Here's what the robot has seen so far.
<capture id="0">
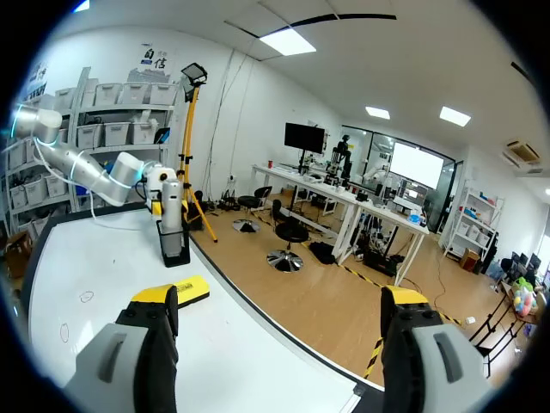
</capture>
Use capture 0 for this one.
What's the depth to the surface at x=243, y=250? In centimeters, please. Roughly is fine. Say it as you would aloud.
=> One hundred eighty-five centimetres
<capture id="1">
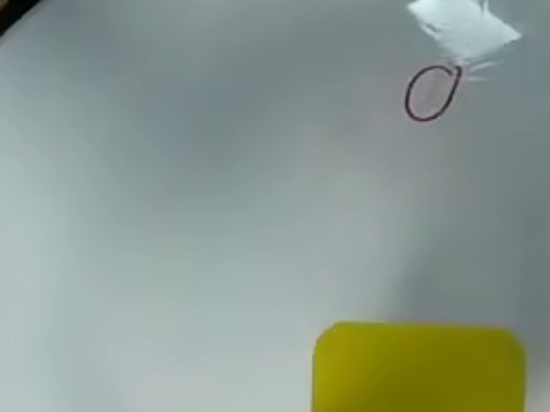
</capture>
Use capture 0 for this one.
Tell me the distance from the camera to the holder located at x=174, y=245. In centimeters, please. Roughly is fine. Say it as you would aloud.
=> Thirty-seven centimetres
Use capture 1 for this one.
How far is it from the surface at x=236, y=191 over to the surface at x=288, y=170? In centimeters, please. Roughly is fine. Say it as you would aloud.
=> Three centimetres
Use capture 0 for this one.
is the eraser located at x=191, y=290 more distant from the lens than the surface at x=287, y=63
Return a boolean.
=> False
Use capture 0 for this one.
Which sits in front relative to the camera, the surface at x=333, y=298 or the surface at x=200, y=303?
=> The surface at x=200, y=303
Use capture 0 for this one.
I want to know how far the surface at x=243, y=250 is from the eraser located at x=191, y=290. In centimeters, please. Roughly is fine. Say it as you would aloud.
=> One hundred fifty-eight centimetres
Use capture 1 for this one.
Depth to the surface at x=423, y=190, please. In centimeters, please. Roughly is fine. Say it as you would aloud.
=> Twenty-one centimetres
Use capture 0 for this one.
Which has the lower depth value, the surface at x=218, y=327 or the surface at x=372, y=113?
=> The surface at x=218, y=327
